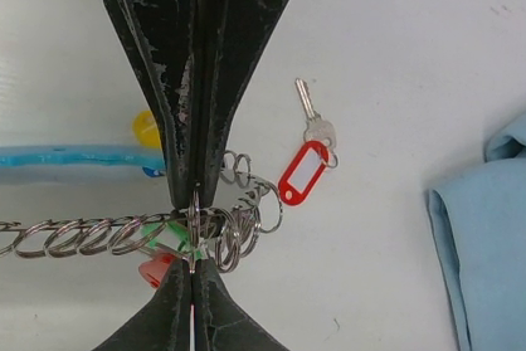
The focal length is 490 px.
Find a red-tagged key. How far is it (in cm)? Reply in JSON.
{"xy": [307, 166], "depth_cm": 32.5}
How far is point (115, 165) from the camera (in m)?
0.274
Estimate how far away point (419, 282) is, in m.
0.369
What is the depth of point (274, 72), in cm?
31.6
